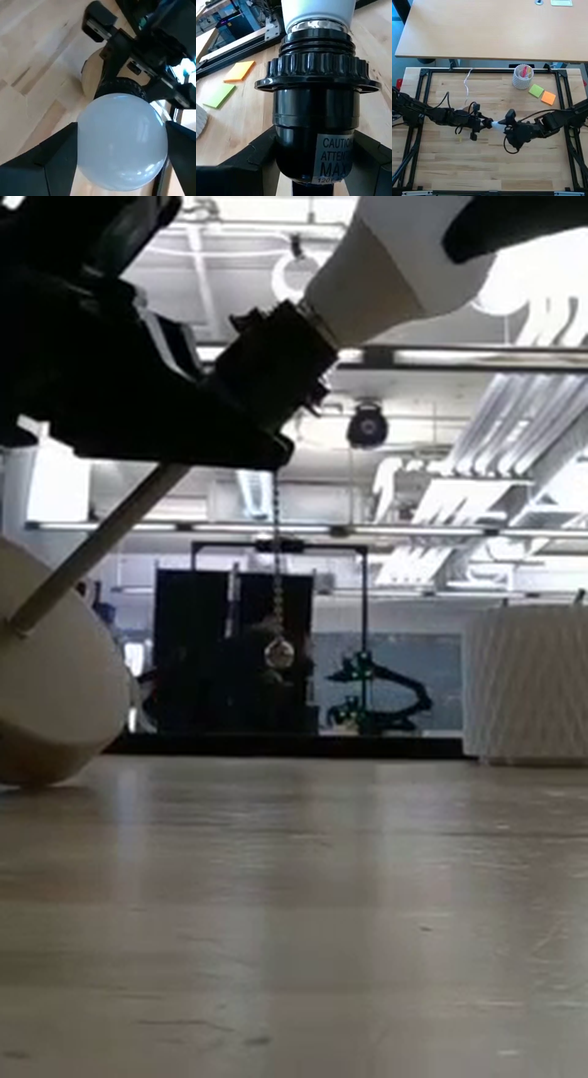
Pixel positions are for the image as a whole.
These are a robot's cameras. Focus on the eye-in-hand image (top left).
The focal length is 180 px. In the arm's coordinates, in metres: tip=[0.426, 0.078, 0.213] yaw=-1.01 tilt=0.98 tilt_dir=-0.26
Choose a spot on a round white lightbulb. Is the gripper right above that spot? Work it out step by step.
Round white lightbulb: pixel (121, 142)
Going straight down, the gripper lands at: (124, 128)
Error right in the image ≈ -0.015 m
Error up in the image ≈ -0.009 m
Image right, in the arm's axes = (cos(yaw), sin(yaw)) = (cos(-1.01), sin(-1.01)) = (0.532, -0.847)
Image up, in the arm's axes = (-sin(yaw), cos(yaw)) = (0.847, 0.532)
Move = error right · image right + error up · image up = -0.015 · (0.532, -0.847) + (-0.009) · (0.847, 0.532) = (-0.016, 0.008) m
Target = tip + move = (0.426, 0.078) + (-0.016, 0.008) = (0.410, 0.086) m
Length of the move = √((-0.016)² + 0.008²) = 0.018 m
Lined up (within 0.02 m)? 0.018 < 0.02, so yes
